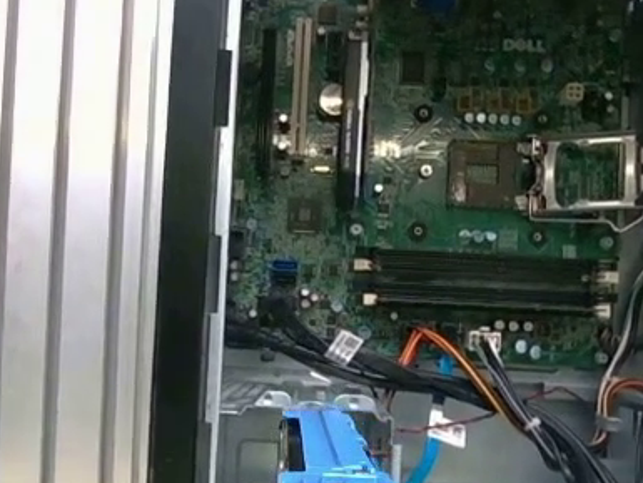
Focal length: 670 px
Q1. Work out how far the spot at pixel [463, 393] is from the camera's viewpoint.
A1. roughly 14.2 inches

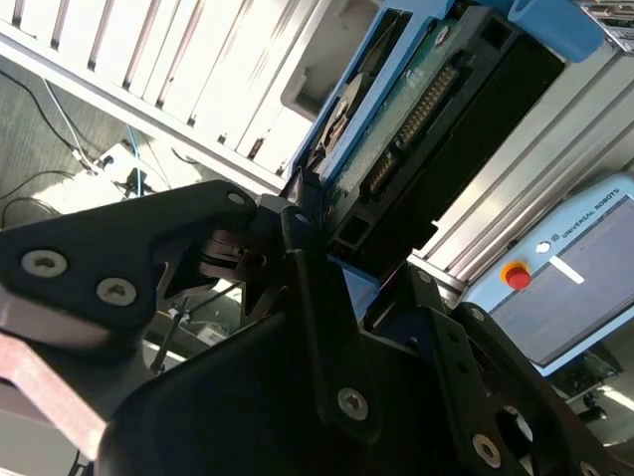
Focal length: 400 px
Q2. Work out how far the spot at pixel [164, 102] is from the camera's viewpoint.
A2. roughly 18.0 inches

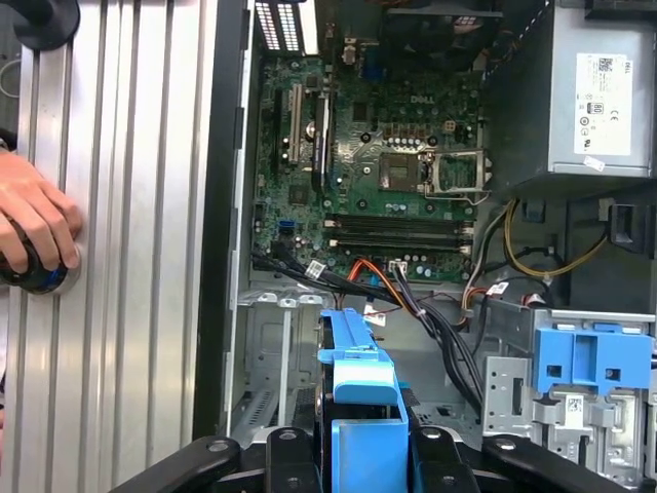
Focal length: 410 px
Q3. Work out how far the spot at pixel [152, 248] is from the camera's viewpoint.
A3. roughly 18.7 inches

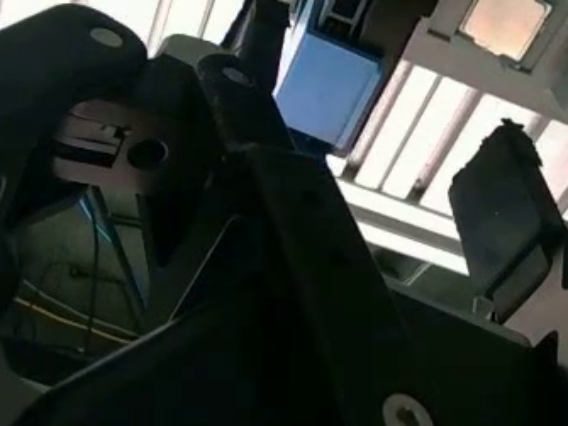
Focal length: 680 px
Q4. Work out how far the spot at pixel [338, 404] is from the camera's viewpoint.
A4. roughly 2.5 inches

